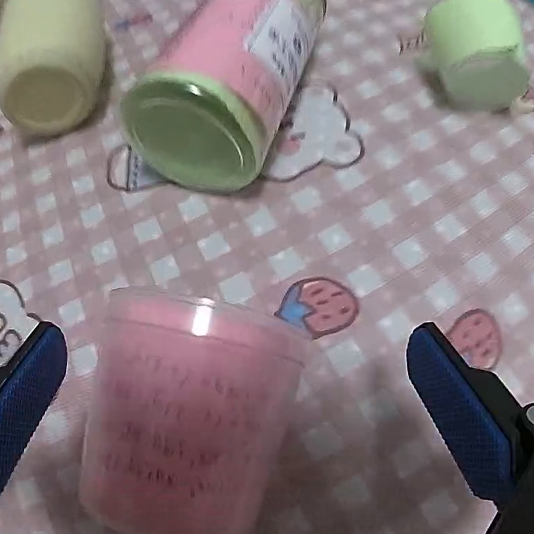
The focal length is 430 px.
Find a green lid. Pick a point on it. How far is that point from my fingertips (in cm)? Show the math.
Where the fingertips would meet: pixel (236, 325), depth ≈ 12.9 cm
Green lid: pixel (227, 89), depth ≈ 16.0 cm
Forward = object depth − fingertip depth = 16.0 − 12.9 = 3.1 cm
Right of the fingertips ≈ -0.3 cm
Down from the fingertips ≈ -8.2 cm
Straight-line distance = √(forward² + right² + down²) = √(3.1² + (-0.3)² + (-8.2)²) = 8.8 cm
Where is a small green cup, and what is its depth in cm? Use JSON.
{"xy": [475, 55], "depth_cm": 17.8}
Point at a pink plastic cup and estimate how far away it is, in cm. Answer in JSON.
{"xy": [189, 415], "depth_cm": 9.6}
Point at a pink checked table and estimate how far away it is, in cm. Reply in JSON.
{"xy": [406, 241], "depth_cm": 17.6}
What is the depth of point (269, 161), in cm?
21.4
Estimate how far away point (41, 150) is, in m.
0.250
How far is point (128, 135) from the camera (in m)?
0.193
